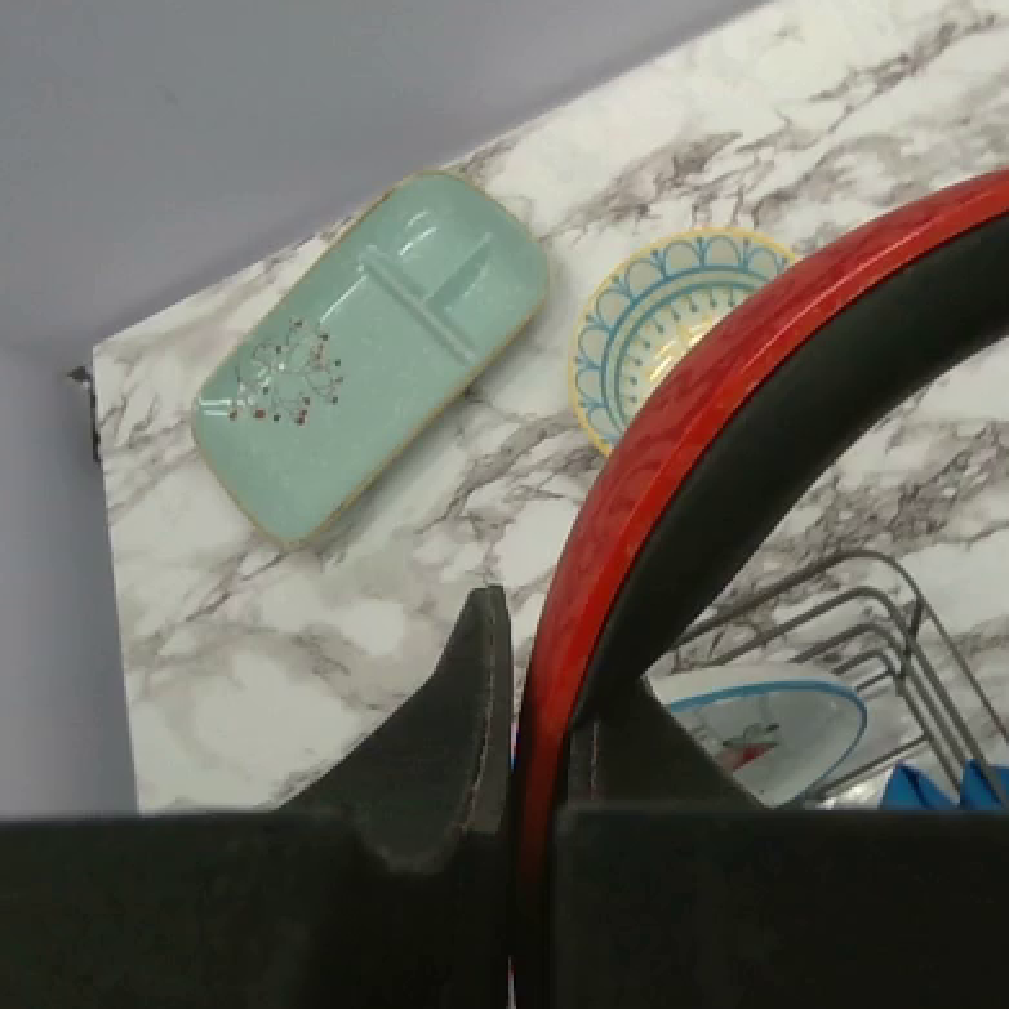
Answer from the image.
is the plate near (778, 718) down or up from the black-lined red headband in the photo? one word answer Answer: down
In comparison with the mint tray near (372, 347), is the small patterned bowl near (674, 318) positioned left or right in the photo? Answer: right
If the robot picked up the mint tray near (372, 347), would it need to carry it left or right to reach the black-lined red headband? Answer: right
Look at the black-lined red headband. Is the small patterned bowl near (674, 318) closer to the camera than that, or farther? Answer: farther
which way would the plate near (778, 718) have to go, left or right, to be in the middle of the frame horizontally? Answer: left
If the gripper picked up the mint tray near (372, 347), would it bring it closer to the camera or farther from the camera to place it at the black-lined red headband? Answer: closer
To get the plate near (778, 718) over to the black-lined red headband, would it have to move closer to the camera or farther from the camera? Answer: closer
